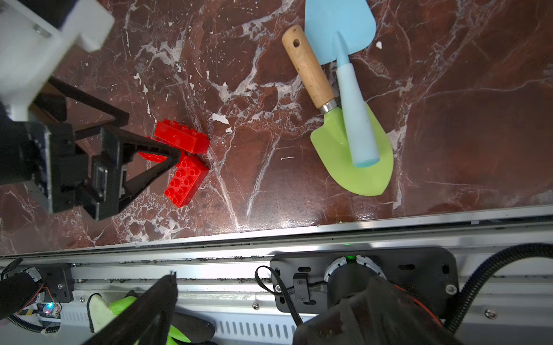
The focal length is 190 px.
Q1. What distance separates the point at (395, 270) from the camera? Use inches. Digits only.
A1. 8

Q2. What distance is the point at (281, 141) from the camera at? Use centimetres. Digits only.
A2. 25

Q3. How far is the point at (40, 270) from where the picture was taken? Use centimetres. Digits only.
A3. 39

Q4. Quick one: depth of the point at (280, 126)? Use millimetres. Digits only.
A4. 245

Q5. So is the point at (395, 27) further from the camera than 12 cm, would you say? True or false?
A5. true

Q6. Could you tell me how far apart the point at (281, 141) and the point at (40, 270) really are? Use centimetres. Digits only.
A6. 54

